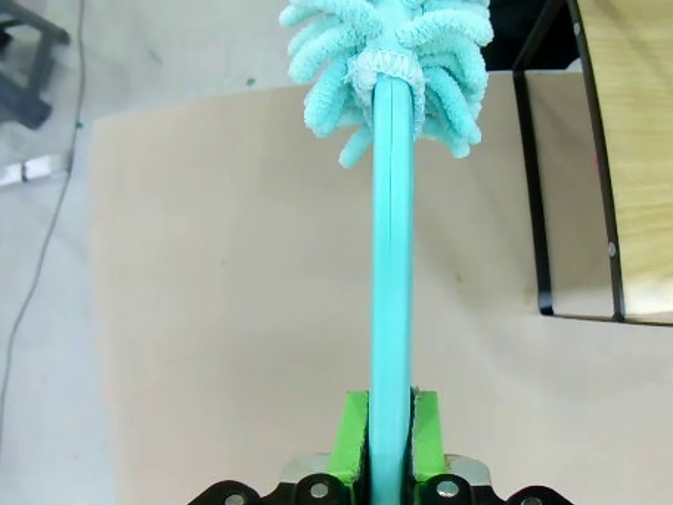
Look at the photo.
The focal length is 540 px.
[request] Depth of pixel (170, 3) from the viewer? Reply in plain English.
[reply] Judging by eye, pixel (170, 3) is 58.9 inches from the camera.
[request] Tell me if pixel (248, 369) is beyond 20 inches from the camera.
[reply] No
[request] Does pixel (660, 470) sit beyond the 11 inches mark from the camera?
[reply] Yes
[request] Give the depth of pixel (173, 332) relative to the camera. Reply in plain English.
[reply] The range from the camera to pixel (173, 332) is 17.1 inches.
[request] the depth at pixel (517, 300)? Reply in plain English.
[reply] In this image, the depth of pixel (517, 300) is roughly 16.0 inches.
